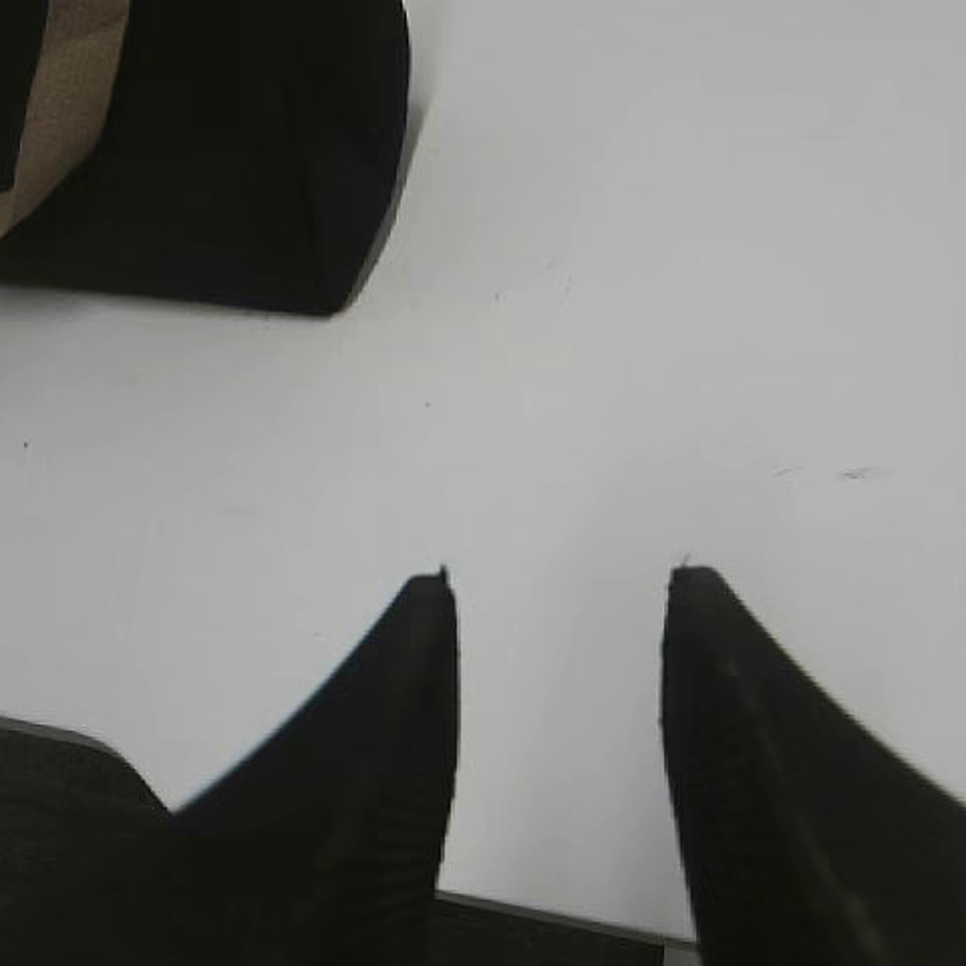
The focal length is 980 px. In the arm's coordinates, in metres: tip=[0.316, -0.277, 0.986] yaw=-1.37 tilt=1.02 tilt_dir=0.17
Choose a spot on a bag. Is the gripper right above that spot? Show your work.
Bag: pixel (232, 151)
Going straight down, the gripper lands at: (518, 925)
Error right in the image ≈ -0.109 m
Error up in the image ≈ 0.244 m
Image right, in the arm's axes = (cos(yaw), sin(yaw)) = (cos(-1.37), sin(-1.37)) = (0.199, -0.980)
Image up, in the arm's axes = (-sin(yaw), cos(yaw)) = (0.980, 0.199)
Move = error right * image right + error up * image up = -0.109 * (0.199, -0.980) + 0.244 * (0.980, 0.199) = (0.217, 0.155) m
Target = tip + move = (0.316, -0.277) + (0.217, 0.155) = (0.533, -0.122) m
Length of the move = sqrt(0.217^2 + 0.155^2) = 0.267 m
Lined up (within 0.02 m)? 0.267 >= 0.02, so no
